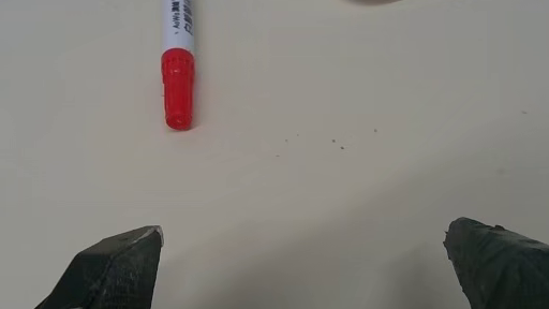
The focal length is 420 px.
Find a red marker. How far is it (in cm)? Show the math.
Location: (179, 41)
Endpoints: (163, 35), (193, 35)
Apparent size = 193 − 163 = 30 px
Physical size ≈ 1.2 cm
Depth = focal length × physical size / apparent size = 420 × 1.2 / 30 = 16.8 cm
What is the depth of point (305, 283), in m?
0.130
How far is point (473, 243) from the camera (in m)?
0.090
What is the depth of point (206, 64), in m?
0.181
